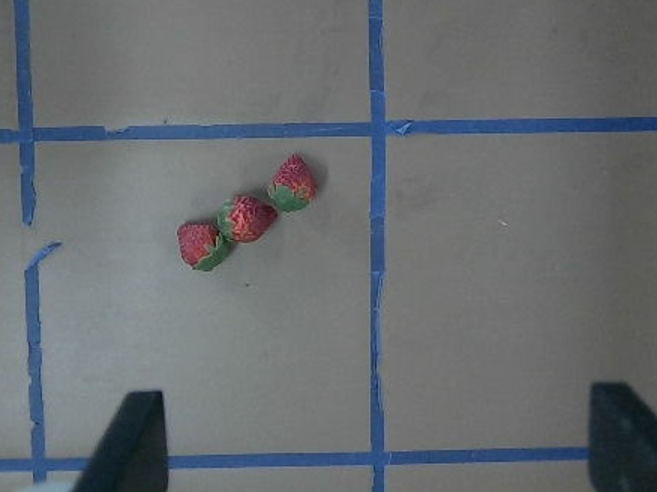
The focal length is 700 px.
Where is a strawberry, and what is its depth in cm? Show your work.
Position in the image: (293, 188)
Edges: (274, 204), (308, 170)
Span in the image = √((308 − 274)² + (204 − 170)²) = 48 px
Actual span ≈ 3.2 cm
Depth = focal length × actual span / span in the image = 700 × 3.2 / 48 = 46.7 cm
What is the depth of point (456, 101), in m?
0.484
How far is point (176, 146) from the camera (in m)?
0.484
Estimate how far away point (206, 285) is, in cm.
49.2
